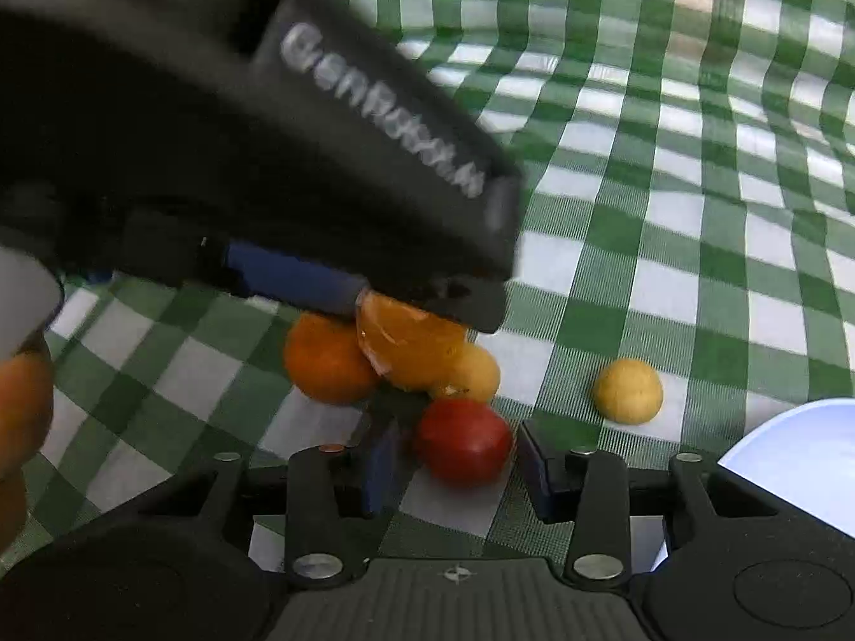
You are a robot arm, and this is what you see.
- Treating the image as a 2D array with row 0 at the bottom, is the red tomato at (464, 442) in a higher-numbered row than the orange fruit at (411, 345)?
= no
- Held up as a printed transparency and seen from its reverse side, which side of the red tomato at (464, 442) would the yellow fruit at (627, 388) be on, right or left?
= left
- If the red tomato at (464, 442) and the yellow fruit at (627, 388) traded places, would the red tomato at (464, 442) end up to the right or left of the yellow fruit at (627, 388)?
= right
